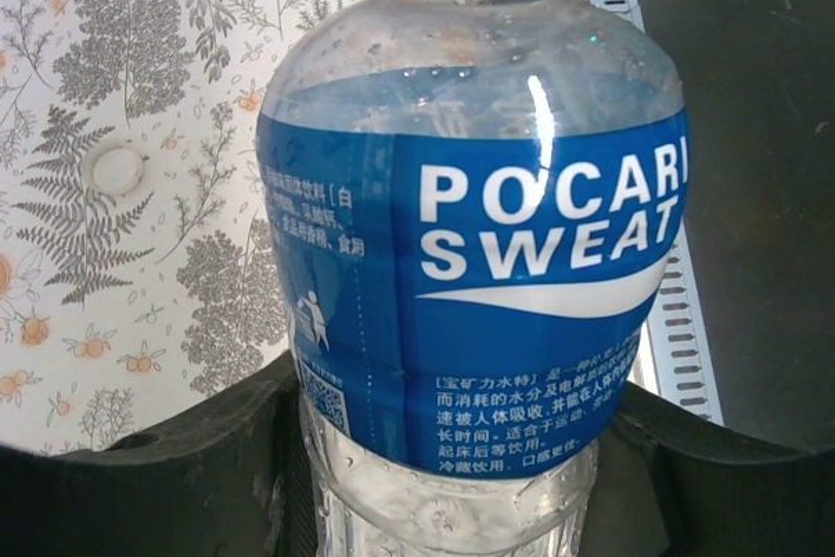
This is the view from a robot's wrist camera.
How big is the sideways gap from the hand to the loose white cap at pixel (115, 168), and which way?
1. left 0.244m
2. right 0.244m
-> 1.
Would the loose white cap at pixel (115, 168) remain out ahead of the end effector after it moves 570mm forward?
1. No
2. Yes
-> 1.
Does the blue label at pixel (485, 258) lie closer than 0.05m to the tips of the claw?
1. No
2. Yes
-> 1.
